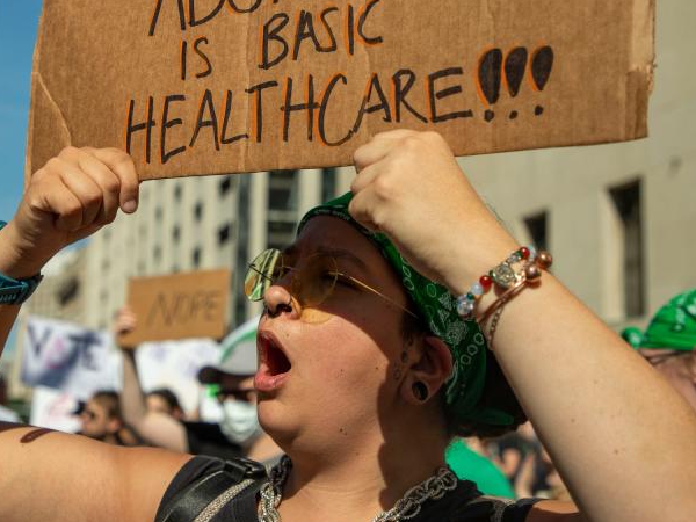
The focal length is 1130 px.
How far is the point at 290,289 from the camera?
6.91 feet

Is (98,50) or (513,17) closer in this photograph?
(513,17)

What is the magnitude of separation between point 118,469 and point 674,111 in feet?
47.8

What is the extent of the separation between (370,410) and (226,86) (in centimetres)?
67

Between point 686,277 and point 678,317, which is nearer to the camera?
point 678,317

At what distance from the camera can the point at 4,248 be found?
2.07 metres

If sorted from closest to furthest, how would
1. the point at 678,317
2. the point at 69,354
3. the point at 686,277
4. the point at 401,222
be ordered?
the point at 401,222
the point at 678,317
the point at 69,354
the point at 686,277

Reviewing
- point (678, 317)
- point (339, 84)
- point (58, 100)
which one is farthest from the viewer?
point (678, 317)

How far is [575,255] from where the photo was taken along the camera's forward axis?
18285mm

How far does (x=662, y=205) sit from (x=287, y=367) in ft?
48.1

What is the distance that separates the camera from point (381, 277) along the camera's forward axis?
2102 millimetres

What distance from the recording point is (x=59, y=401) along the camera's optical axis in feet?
30.6

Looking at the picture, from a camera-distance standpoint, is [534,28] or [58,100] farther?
[58,100]

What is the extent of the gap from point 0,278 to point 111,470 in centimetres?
45

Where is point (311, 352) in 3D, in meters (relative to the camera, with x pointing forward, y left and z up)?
(2.03, 0.07, -0.16)

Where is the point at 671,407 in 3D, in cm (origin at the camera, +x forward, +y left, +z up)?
(151, -43, -19)

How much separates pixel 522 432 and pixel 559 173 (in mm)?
9052

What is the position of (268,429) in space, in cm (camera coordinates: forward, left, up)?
(202, 14, -30)

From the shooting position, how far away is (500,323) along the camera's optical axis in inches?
61.6

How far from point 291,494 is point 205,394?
831cm

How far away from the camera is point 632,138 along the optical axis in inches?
64.5

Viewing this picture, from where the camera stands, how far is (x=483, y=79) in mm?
1822

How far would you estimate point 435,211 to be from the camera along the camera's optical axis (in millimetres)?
1630
